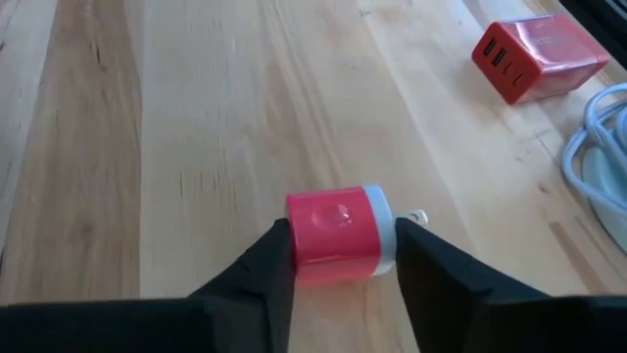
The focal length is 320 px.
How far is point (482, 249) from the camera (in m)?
0.14
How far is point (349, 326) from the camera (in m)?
0.11
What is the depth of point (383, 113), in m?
0.17
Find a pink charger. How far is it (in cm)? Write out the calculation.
Pixel: (337, 235)
Edges: (338, 190), (350, 280)
Apparent size = √((350 - 338)² + (280 - 190)²) = 91 px
Real size ≈ 3.0 cm
Distance from the camera = focal length · real size / apparent size = 320 · 3.0 / 91 = 10.5 cm
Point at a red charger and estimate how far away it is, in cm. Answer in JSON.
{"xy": [538, 54], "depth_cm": 17.3}
